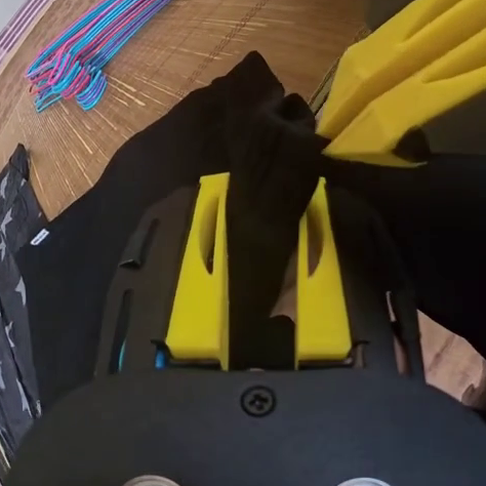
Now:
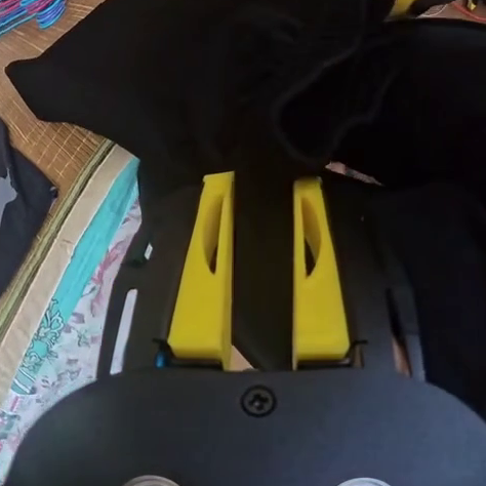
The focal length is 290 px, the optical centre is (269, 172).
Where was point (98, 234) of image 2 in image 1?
hidden
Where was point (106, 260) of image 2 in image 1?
hidden
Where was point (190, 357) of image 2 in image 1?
on the gripper
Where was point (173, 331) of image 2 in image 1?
on the gripper
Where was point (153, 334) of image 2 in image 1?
on the gripper
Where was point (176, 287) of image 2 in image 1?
on the gripper
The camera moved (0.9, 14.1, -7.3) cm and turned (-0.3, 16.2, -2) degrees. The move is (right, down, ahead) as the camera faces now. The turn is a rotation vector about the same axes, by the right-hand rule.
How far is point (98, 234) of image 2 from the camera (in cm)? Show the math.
In image 1: hidden, so can't triangulate
Depth by eye ≈ 23.2 cm
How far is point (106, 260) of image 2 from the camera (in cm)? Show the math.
In image 1: hidden, so can't triangulate
Depth by eye ≈ 25.2 cm
